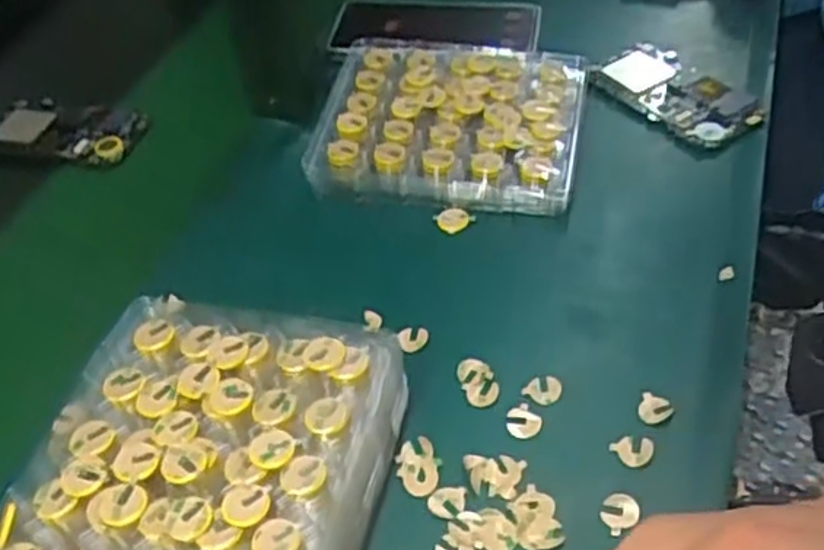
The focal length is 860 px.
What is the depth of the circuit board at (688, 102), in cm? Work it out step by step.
Endpoints: (609, 58), (744, 133)
True size ≈ 11.1 cm
Apparent size = √((744 - 609)² + (133 - 58)²) = 154 px
Distance from the camera = focal length × true size / apparent size = 860 × 11.1 / 154 = 62.0 cm
